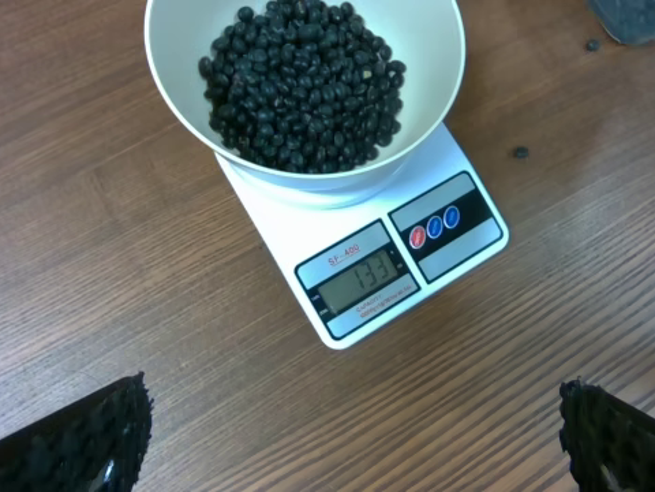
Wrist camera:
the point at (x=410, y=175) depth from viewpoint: 30 cm
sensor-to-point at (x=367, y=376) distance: 30 cm
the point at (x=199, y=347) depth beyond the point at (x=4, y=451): 23 cm
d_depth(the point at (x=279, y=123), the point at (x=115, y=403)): 19 cm
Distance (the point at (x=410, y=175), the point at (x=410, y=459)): 19 cm
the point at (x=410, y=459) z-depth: 29 cm
